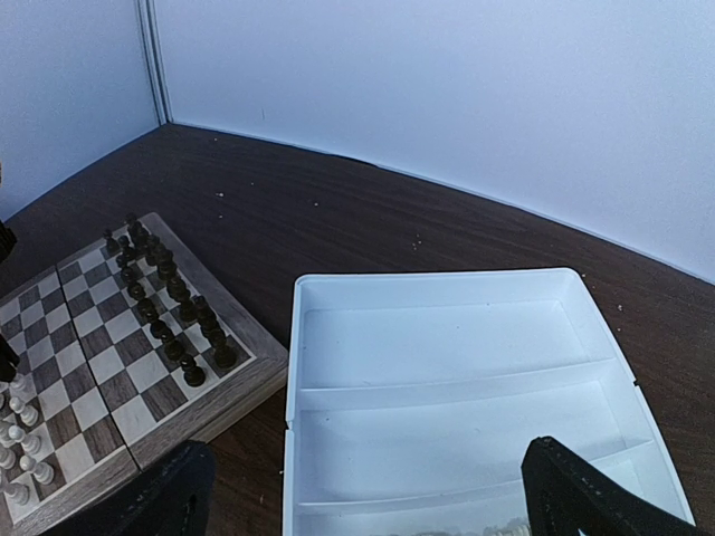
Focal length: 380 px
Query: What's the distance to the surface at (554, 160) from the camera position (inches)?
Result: ~17.7 inches
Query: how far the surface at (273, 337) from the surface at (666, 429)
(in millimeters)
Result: ~360 millimeters
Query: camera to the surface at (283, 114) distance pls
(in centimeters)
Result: ~61.7 centimeters
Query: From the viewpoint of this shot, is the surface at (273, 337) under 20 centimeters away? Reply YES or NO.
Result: NO
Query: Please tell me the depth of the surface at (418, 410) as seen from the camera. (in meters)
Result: ~0.270 meters
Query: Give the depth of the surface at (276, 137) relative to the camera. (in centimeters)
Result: ~65.6 centimeters
